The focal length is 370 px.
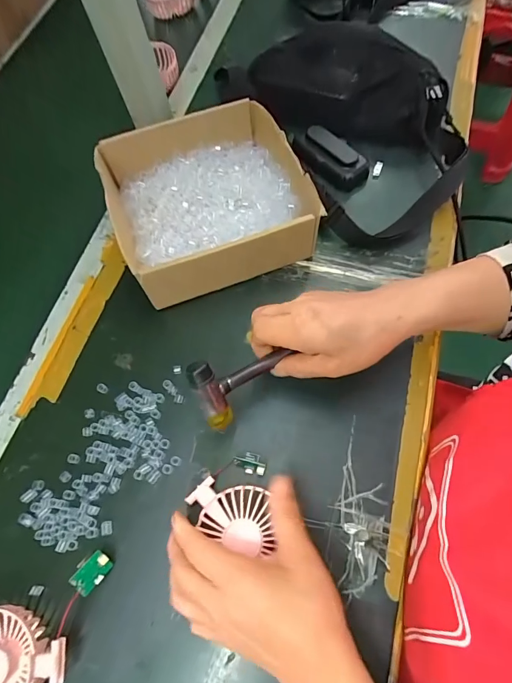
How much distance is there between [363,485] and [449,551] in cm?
10.5

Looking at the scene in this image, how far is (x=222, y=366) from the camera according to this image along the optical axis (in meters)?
0.40

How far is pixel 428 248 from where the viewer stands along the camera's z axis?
44.4 centimetres

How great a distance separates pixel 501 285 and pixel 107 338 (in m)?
0.39

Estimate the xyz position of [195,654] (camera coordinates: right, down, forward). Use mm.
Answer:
(-51, 261, 295)

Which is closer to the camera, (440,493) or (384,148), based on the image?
(440,493)

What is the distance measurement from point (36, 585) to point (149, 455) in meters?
0.14

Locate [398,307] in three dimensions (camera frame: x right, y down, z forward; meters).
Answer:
(0.114, -0.026, 0.302)

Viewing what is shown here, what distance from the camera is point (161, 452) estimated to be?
364 millimetres

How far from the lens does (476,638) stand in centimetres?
20.8

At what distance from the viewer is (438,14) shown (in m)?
0.61

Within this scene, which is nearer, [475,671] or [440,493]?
[475,671]

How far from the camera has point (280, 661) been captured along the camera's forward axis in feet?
0.76

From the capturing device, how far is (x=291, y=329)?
306 millimetres

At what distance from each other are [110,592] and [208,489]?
12.0 centimetres

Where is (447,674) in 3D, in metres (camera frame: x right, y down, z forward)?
(0.122, 0.213, 0.224)

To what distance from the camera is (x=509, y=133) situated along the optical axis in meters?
1.21

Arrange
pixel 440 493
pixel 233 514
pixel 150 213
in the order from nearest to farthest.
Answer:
1. pixel 440 493
2. pixel 233 514
3. pixel 150 213

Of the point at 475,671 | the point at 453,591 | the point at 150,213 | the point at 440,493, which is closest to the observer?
the point at 475,671

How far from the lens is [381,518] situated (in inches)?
12.82

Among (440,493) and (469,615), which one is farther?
(440,493)

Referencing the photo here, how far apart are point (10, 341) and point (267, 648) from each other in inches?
28.43

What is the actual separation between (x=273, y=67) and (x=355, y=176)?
0.560 ft
